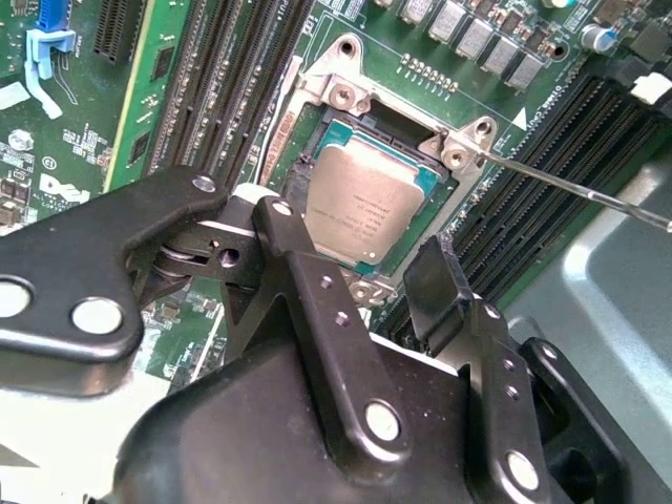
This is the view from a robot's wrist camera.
hey which is further back, the surface at x=261, y=257 or the cpu located at x=368, y=205 Answer: the cpu located at x=368, y=205
How far does the camera sit from the surface at x=499, y=190? Answer: 6.2 inches
Between the surface at x=466, y=460 and the surface at x=350, y=21, what's closest to the camera? Answer: the surface at x=466, y=460
Which is closer: the surface at x=112, y=90, the surface at x=563, y=311? Answer: the surface at x=112, y=90
Is the separation between the surface at x=516, y=254 and the camera under 4 inches? Reply YES or NO. Answer: NO
Distance of the surface at x=350, y=21 relative to the cpu located at x=368, y=205? Answer: 2.4 inches
